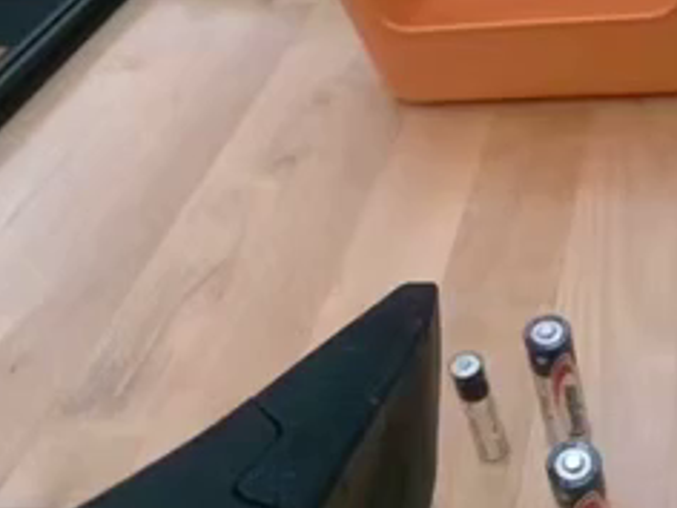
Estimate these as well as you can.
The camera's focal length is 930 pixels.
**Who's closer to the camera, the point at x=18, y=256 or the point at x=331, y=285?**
point at x=331, y=285

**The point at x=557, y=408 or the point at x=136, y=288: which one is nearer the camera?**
point at x=557, y=408

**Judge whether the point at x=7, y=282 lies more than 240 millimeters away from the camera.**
Yes.

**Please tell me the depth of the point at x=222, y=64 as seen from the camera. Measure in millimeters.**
560

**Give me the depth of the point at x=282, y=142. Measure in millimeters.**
481

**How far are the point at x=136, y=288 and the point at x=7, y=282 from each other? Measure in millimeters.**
71

